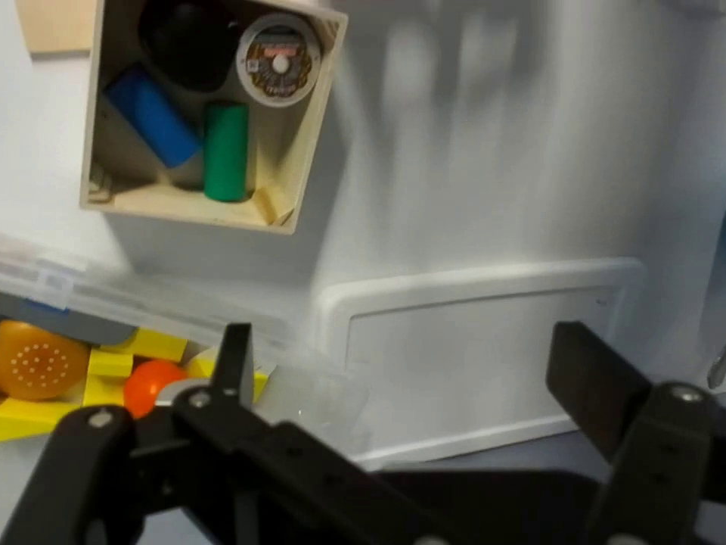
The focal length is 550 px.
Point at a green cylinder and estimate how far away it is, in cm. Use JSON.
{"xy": [225, 114], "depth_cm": 34.9}
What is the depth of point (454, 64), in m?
0.41
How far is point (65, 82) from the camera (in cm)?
34.3
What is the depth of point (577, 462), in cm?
59.6
